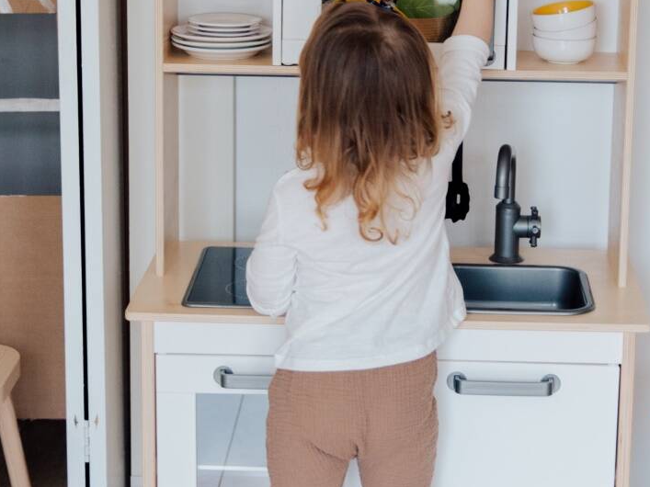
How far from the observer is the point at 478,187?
2.81m

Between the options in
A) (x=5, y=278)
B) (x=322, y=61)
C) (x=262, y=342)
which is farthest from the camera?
(x=5, y=278)

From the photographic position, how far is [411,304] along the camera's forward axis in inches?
86.1

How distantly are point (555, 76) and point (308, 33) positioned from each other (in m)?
0.46

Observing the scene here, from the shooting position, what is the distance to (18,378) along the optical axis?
310 centimetres

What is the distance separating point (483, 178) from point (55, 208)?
979 millimetres

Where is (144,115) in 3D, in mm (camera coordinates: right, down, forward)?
(-370, -264, 2767)

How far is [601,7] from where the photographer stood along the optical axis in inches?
106

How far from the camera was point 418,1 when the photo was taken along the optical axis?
2.42m

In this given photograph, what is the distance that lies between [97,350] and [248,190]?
46 cm

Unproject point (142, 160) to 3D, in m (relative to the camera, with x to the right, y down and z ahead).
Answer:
(-0.38, -0.17, 2.80)

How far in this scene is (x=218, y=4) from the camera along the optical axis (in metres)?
2.72

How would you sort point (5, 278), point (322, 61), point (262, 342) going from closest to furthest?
point (322, 61), point (262, 342), point (5, 278)

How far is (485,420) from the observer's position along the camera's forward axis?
243 centimetres

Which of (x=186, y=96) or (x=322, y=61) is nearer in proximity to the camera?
(x=322, y=61)

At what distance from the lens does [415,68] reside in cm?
203

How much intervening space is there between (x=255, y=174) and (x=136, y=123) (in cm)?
27

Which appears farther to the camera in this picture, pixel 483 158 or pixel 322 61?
pixel 483 158

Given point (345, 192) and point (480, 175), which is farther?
point (480, 175)

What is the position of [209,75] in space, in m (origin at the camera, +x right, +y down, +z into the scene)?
(-0.24, -0.35, 2.78)

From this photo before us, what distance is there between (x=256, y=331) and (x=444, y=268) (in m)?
0.38

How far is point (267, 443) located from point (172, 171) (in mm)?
697

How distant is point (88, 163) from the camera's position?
2585 millimetres
